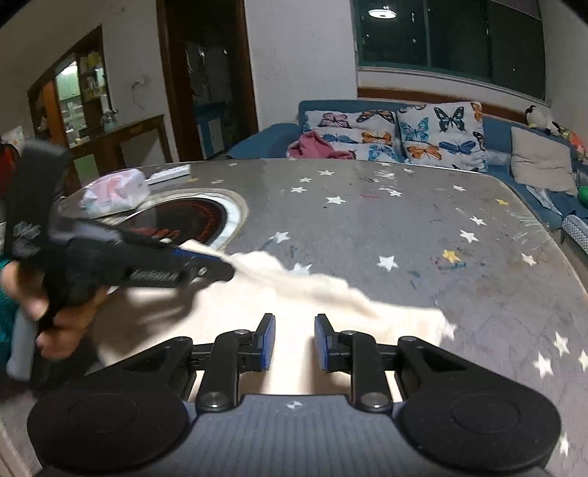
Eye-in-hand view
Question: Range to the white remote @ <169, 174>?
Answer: roughly 0.57 m

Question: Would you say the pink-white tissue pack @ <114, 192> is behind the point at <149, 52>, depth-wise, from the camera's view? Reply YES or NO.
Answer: NO

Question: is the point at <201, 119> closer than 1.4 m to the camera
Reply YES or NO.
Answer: NO

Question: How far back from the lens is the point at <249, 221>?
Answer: roughly 0.36 m

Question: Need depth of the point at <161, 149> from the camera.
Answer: roughly 2.31 m

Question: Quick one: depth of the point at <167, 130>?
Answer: roughly 2.21 m

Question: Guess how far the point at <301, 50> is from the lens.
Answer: roughly 1.59 m

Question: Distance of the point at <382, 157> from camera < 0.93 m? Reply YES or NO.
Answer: NO

